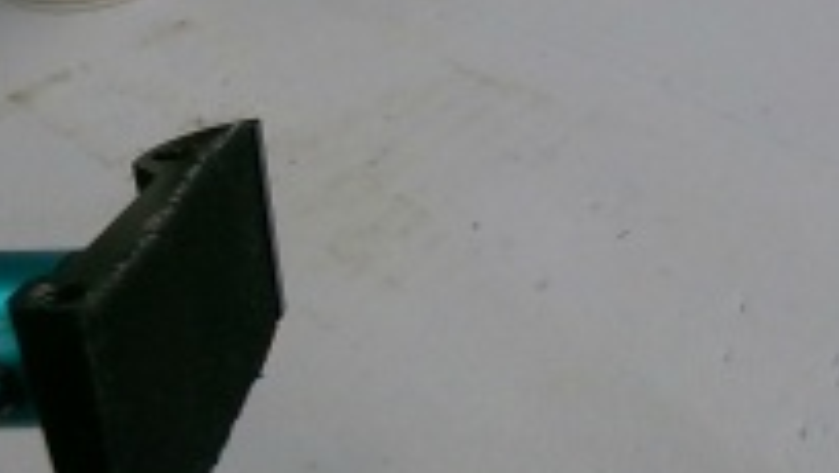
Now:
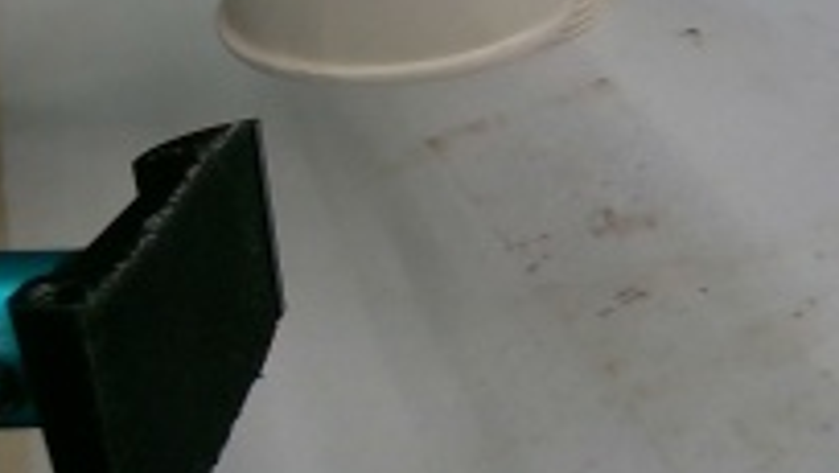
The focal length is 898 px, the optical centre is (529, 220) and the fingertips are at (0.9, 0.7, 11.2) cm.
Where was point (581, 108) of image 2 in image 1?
[166, 49]
